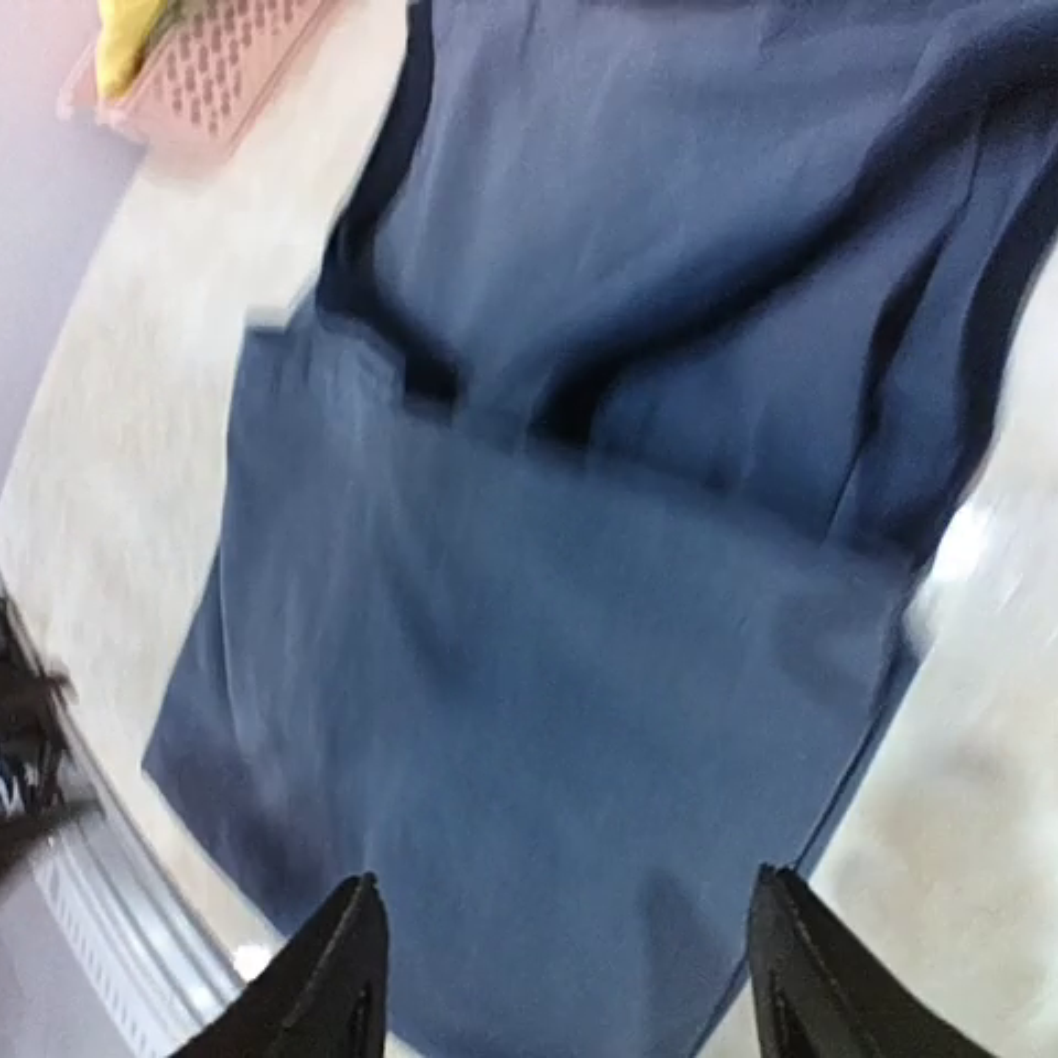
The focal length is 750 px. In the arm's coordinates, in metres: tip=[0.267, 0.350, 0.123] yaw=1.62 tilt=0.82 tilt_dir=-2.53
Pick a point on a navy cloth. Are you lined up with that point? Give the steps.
Navy cloth: pixel (607, 446)
Spot straight below the gripper: (765, 807)
Offset right in the image ≈ -0.043 m
Offset up in the image ≈ 0.106 m
Image right, in the arm's axes = (cos(yaw), sin(yaw)) = (cos(1.62), sin(1.62)) = (-0.049, 0.999)
Image up, in the arm's axes = (-sin(yaw), cos(yaw)) = (-0.999, -0.049)
Move = offset right × image right + offset up × image up = -0.043 × (-0.049, 0.999) + 0.106 × (-0.999, -0.049) = (-0.104, -0.048) m
Target = tip + move = (0.267, 0.350) + (-0.104, -0.048) = (0.163, 0.302) m
Distance to move = √((-0.104)² + (-0.048)²) = 0.115 m
Lined up (within 0.02 m)? 0.115 ≥ 0.02, so no
